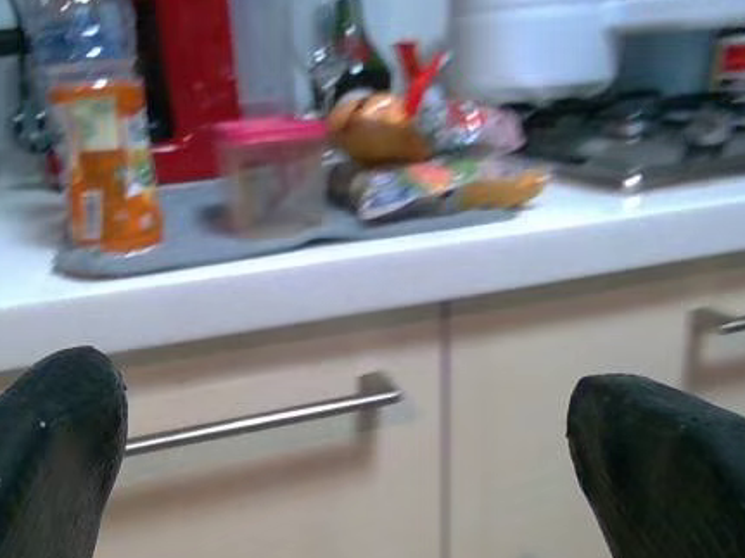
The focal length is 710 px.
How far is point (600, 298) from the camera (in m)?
0.476
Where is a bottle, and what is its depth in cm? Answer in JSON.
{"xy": [80, 18], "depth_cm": 44.2}
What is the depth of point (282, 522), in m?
0.480
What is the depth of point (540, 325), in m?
0.472
